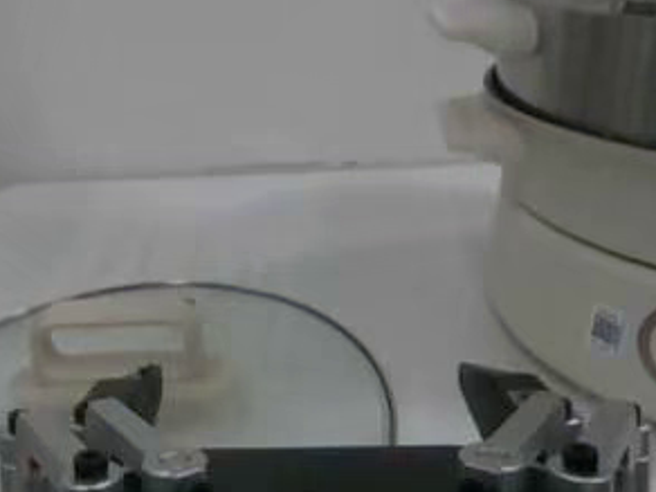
- If I'm looking through this camera, how far away is the cover near (268, 374)?
- Depth: 42.9 centimeters.
- How far from the camera would you say the spot at (234, 266) is?
- Roughly 55.5 centimeters from the viewpoint.
- What distance separates the spot at (124, 212) from the camera?
- 65.4 centimeters or so.
- Can you estimate how far the spot at (198, 286) is from the cover near (268, 374)?
- Around 11.7 centimeters.
- distance from camera to the spot at (385, 266)?
- Approximately 55.1 centimeters.
- Range to the spot at (48, 86)?
- Close to 68.8 centimeters.
- What's the length of the vector from the spot at (385, 266) to the spot at (234, 266)?
- I'd say 11.2 centimeters.
